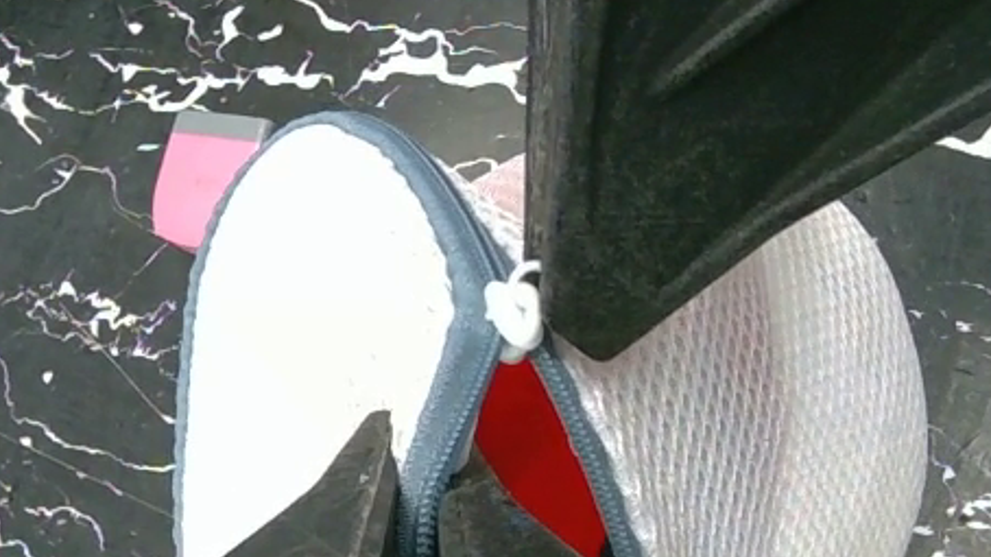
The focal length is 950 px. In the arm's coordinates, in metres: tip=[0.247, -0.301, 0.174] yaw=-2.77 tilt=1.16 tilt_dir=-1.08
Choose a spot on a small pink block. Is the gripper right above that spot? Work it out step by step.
Small pink block: pixel (206, 158)
Where the gripper would land: (568, 516)
Gap right in the image ≈ -0.128 m
Gap up in the image ≈ 0.132 m
Image right, in the arm's axes = (cos(yaw), sin(yaw)) = (cos(-2.77), sin(-2.77)) = (-0.932, -0.363)
Image up, in the arm's axes = (-sin(yaw), cos(yaw)) = (0.363, -0.932)
Move = gap right × image right + gap up × image up = -0.128 × (-0.932, -0.363) + 0.132 × (0.363, -0.932) = (0.167, -0.077) m
Target = tip + move = (0.247, -0.301) + (0.167, -0.077) = (0.414, -0.378) m
Distance to move = √(0.167² + (-0.077)²) = 0.184 m
Lined up (within 0.02 m)? 0.184 ≥ 0.02, so no
